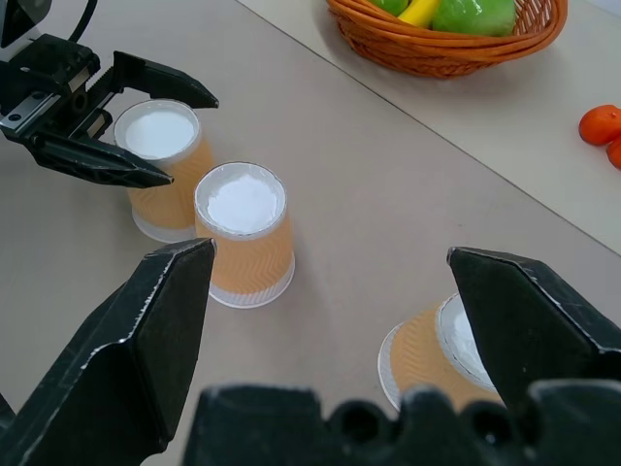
How far into the scene is the surface at 564,226, counting from the camera?
34.1cm.
From where this photo was taken, how far away is the surface at 38,387?
5.3cm.
Need the camera-distance difference: the surface at 477,197 minus the surface at 32,334.
9.9cm.
